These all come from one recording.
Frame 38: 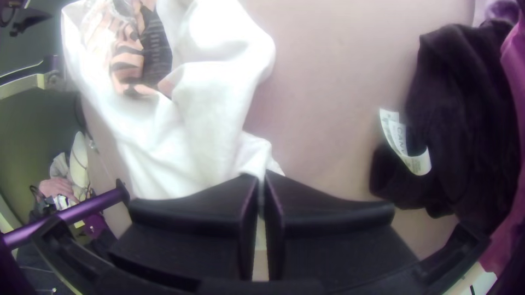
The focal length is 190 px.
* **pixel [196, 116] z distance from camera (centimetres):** 12
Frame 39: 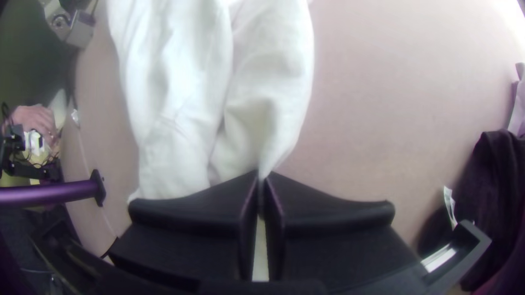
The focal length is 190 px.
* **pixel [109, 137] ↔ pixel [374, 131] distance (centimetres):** 28
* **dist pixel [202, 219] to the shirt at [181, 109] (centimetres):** 9
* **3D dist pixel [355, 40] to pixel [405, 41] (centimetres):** 4
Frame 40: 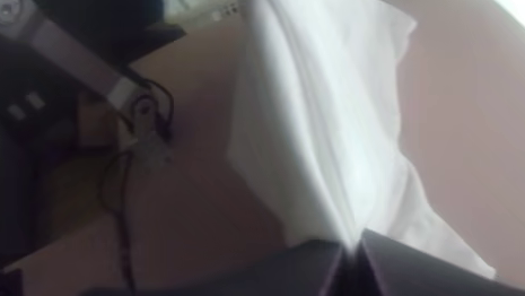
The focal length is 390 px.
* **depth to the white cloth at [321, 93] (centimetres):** 11
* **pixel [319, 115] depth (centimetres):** 11
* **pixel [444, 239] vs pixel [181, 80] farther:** pixel [181, 80]
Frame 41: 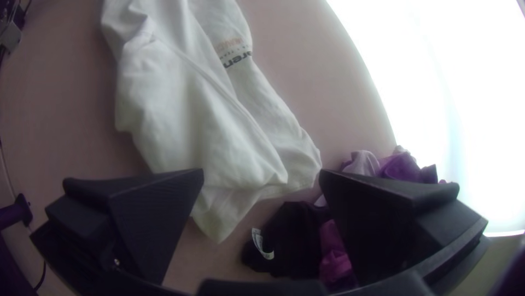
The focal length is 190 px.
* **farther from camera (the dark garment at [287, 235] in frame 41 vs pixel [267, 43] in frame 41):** pixel [267, 43] in frame 41
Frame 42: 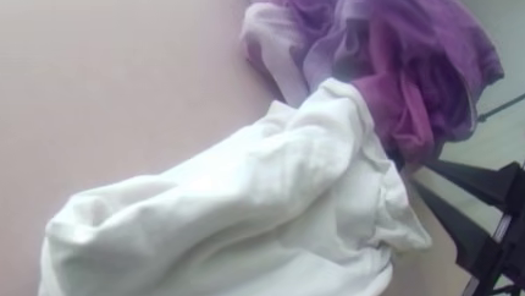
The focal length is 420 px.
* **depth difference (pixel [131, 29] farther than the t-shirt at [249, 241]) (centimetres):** 8
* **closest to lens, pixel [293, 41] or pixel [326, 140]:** pixel [326, 140]
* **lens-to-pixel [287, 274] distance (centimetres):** 27
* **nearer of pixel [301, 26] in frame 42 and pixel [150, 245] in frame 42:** pixel [150, 245] in frame 42
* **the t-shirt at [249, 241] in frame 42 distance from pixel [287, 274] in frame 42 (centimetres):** 4
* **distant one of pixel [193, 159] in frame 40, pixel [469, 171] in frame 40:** pixel [193, 159] in frame 40
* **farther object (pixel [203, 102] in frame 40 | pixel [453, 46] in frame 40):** pixel [203, 102] in frame 40
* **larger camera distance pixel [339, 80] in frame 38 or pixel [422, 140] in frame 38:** pixel [339, 80] in frame 38
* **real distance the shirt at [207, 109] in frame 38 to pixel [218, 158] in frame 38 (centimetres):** 3
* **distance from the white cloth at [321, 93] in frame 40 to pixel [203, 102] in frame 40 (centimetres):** 58
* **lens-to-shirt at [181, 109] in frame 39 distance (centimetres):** 11
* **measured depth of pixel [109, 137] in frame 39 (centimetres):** 18
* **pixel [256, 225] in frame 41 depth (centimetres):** 23
